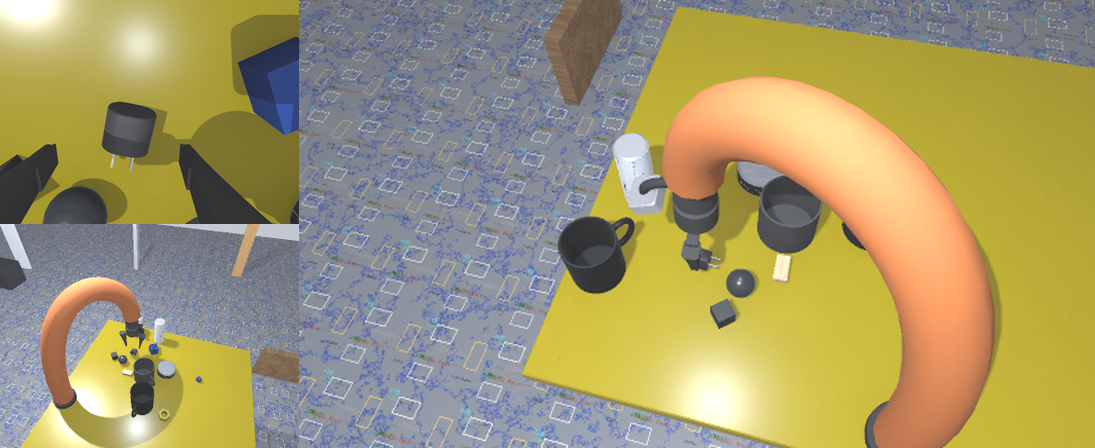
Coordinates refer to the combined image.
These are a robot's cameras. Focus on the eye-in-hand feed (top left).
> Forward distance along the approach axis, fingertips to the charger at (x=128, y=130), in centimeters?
2.2 centimeters
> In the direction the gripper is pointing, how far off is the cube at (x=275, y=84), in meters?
0.009 meters
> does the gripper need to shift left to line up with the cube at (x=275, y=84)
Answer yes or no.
no
